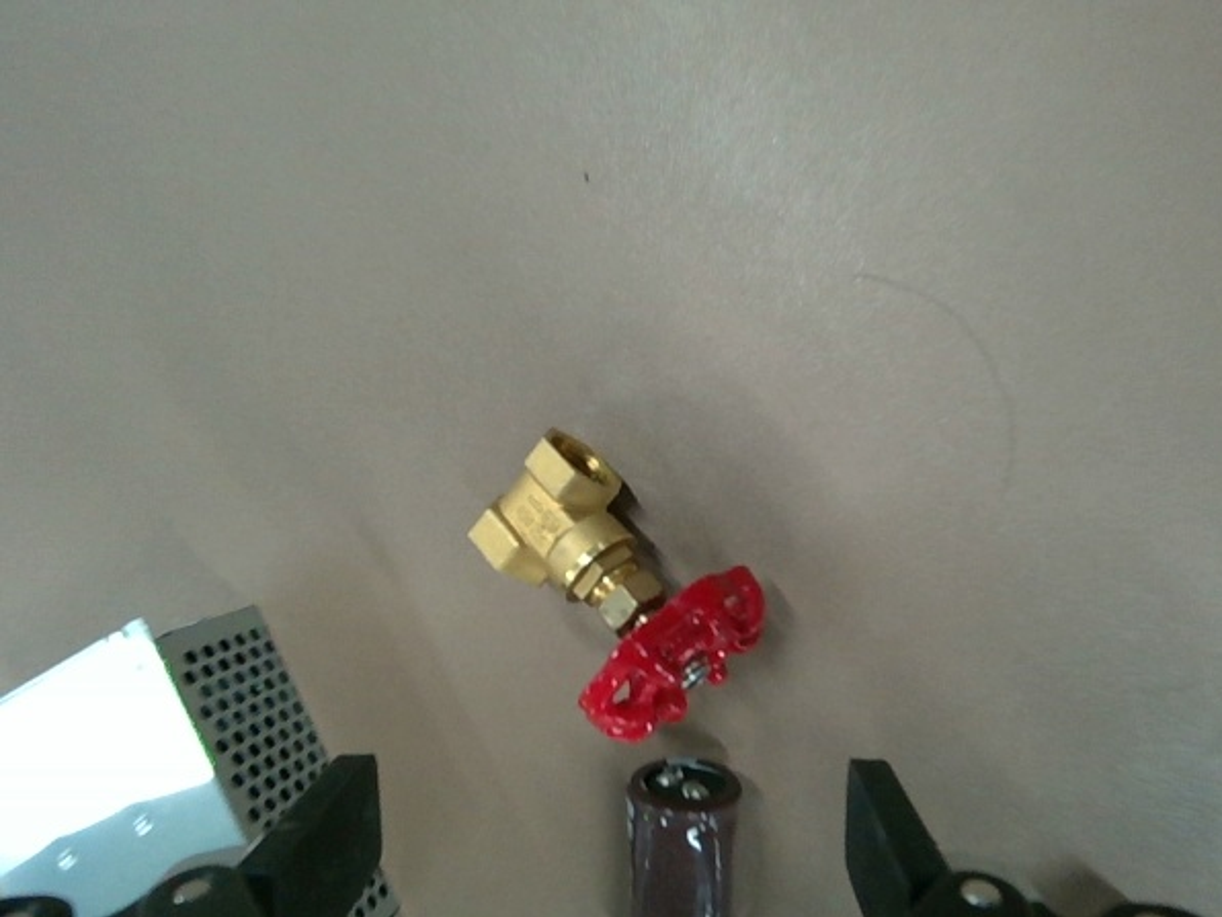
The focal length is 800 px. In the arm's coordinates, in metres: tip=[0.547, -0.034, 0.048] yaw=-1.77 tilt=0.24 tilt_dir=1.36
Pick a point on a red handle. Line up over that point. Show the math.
Red handle: pixel (653, 667)
Going straight down, the gripper lands at: (644, 754)
Error right in the image ≈ 0.007 m
Error up in the image ≈ 0.026 m
Image right, in the arm's axes = (cos(yaw), sin(yaw)) = (cos(-1.77), sin(-1.77)) = (-0.198, -0.980)
Image up, in the arm's axes = (-sin(yaw), cos(yaw)) = (0.980, -0.198)
Move = error right * image right + error up * image up = 0.007 * (-0.198, -0.980) + 0.026 * (0.980, -0.198) = (0.024, -0.012) m
Target = tip + move = (0.547, -0.034) + (0.024, -0.012) = (0.571, -0.046) m
Distance to move = sqrt(0.024^2 + (-0.012)^2) = 0.027 m
Lined up to begin with (within 0.02 m)? 0.027 >= 0.02, so no
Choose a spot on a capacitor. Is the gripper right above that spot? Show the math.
Capacitor: pixel (681, 872)
Going straight down, the gripper lands at: (644, 754)
Error right in the image ≈ 0.006 m
Error up in the image ≈ -0.035 m
Image right, in the arm's axes = (cos(yaw), sin(yaw)) = (cos(-1.77), sin(-1.77)) = (-0.198, -0.980)
Image up, in the arm's axes = (-sin(yaw), cos(yaw)) = (0.980, -0.198)
Move = error right * image right + error up * image up = 0.006 * (-0.198, -0.980) + (-0.035) * (0.980, -0.198) = (-0.035, 0.001) m
Target = tip + move = (0.547, -0.034) + (-0.035, 0.001) = (0.512, -0.033) m
Distance to move = sqrt((-0.035)^2 + 0.001^2) = 0.035 m
Lined up (within 0.02 m)? 0.035 >= 0.02, so no
